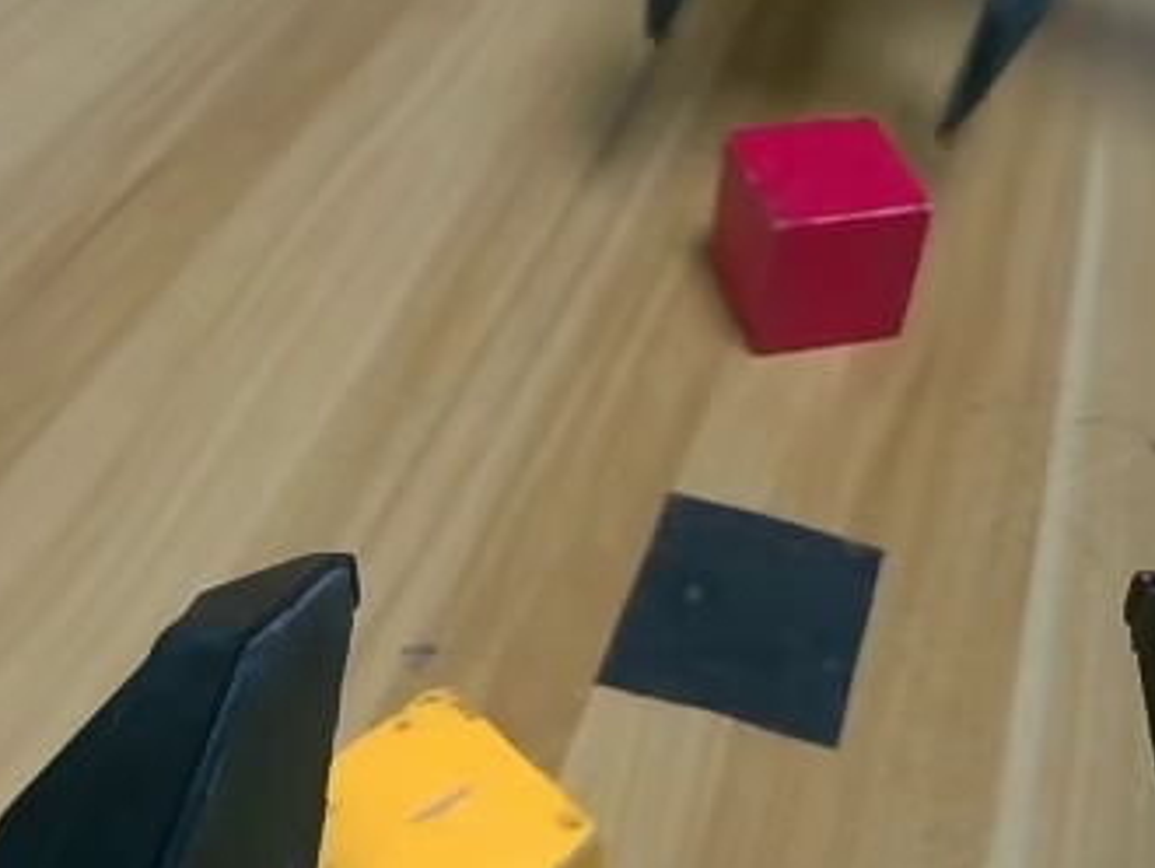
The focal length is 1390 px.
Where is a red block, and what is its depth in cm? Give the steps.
Position in the image: (820, 208)
Edge pixels: (809, 124), (834, 343)
Size in the image = sqrt((834 - 809)^2 + (343 - 124)^2) = 220 px
Actual size ≈ 5.3 cm
Depth = focal length * actual size / size in the image = 1390 * 5.3 / 220 = 33.5 cm
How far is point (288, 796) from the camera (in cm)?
10.1
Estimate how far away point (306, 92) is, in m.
0.402
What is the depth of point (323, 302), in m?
0.341
